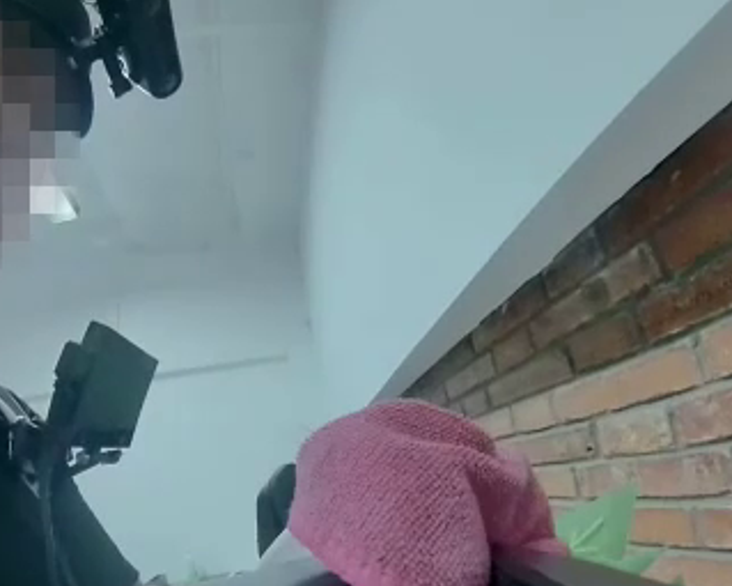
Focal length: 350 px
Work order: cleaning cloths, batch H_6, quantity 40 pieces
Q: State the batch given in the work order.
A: H_6
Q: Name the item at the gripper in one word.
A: Cloth
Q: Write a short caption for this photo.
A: Pink cloth beside a brick wall
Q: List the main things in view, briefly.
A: Pink cloth, brick wall, white wall, ceiling, black equipment, something green, part of a person
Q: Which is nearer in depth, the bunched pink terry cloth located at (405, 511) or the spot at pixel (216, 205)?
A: bunched pink terry cloth located at (405, 511)
